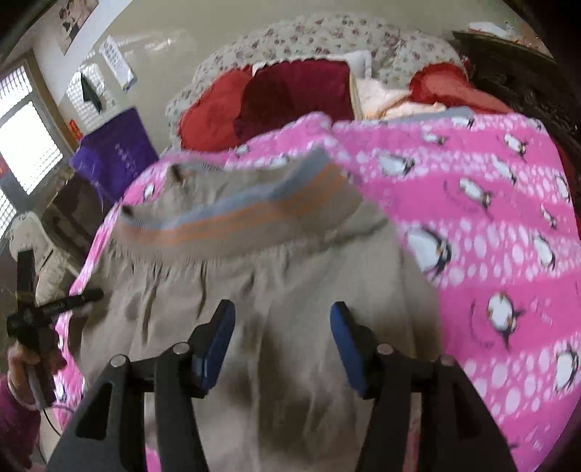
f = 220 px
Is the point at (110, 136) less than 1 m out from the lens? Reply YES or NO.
YES
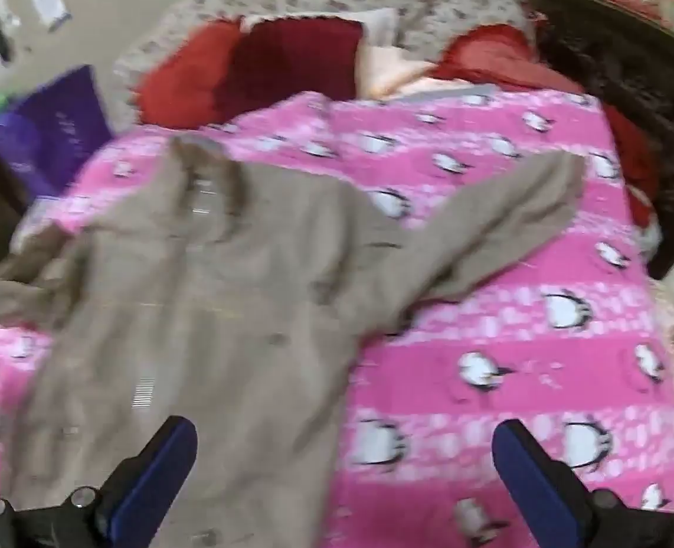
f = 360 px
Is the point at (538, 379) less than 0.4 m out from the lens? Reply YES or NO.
YES
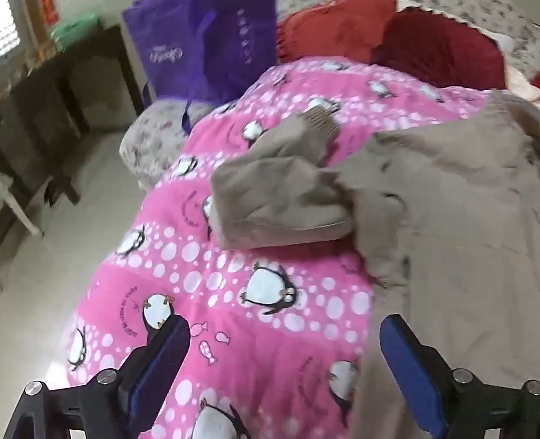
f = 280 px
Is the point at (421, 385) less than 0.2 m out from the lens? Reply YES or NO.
YES
